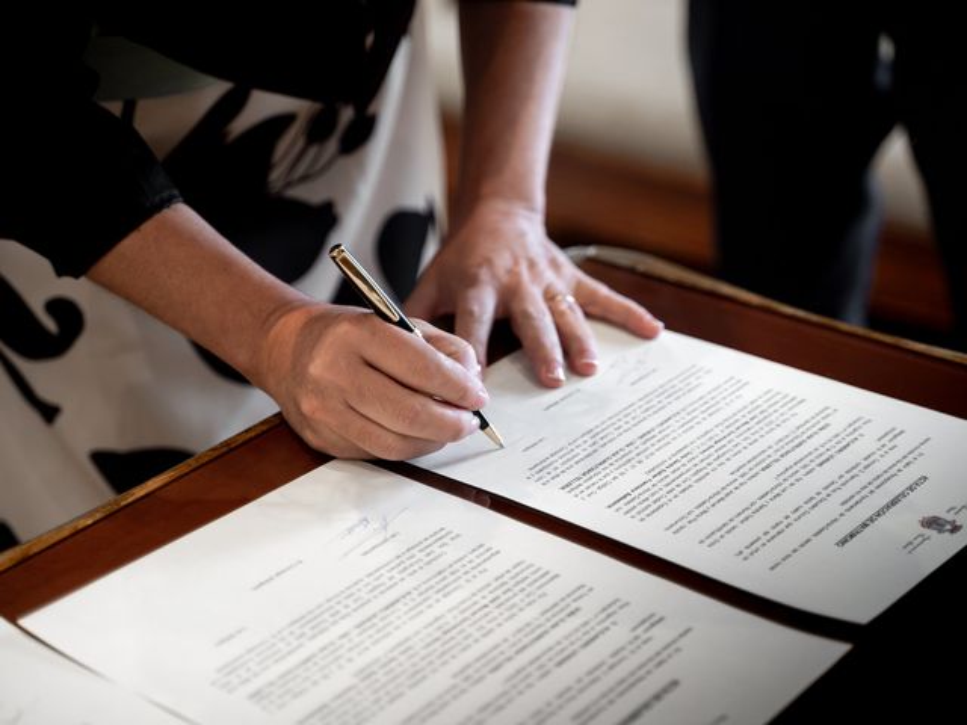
How long is the ballpoint pen at 389,311, measured along its longest visible side?
[A] 12.8 cm
[B] 26.3 cm
A
In this picture, how far from the camera is the ballpoint pen at 389,311?
[A] 156.1 cm
[B] 91.5 cm
B
width of the ballpoint pen at 389,311?
1.0 cm
